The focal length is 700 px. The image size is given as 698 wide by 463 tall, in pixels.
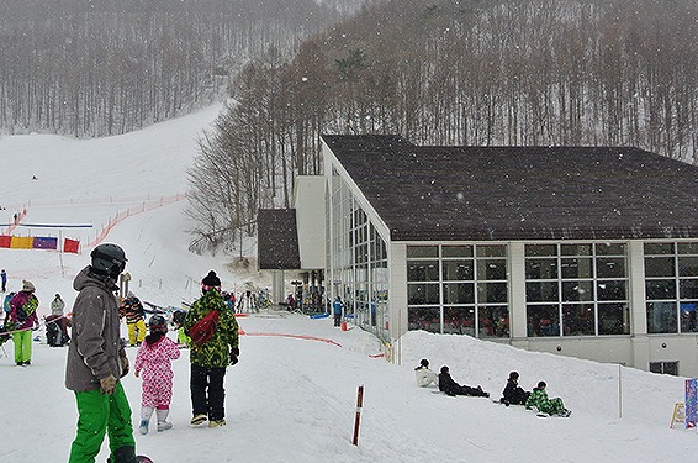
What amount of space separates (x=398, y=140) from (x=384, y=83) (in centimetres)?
2500

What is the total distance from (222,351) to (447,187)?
64.4ft

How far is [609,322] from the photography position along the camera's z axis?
964 inches

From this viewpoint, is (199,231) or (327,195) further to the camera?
(199,231)

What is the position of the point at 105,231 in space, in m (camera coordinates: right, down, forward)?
(-17.24, 0.00, 49.01)

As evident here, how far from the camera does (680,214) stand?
82.4 feet

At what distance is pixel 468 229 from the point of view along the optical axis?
74.3 feet

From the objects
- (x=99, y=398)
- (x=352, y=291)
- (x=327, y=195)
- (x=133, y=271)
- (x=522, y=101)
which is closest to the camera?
(x=99, y=398)

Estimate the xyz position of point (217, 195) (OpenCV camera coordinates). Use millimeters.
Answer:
(-10987, -2994, 58164)

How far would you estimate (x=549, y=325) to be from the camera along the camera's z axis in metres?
24.1

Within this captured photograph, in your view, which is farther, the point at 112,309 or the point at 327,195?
the point at 327,195

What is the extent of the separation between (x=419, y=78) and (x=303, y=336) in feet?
157

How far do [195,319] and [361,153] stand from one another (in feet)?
80.0

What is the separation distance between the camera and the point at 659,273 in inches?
977

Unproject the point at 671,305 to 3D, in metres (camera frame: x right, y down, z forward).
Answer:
(11.13, 2.55, 24.84)

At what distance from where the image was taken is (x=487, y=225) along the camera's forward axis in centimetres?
2303

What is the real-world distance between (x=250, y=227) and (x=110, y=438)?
166ft

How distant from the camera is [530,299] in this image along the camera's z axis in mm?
24061

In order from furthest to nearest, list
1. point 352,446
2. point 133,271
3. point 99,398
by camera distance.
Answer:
point 133,271, point 352,446, point 99,398

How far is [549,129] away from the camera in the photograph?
223ft

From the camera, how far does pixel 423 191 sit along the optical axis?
25.9m

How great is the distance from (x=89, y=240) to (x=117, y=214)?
9.58 meters

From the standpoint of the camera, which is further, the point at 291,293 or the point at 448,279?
the point at 291,293
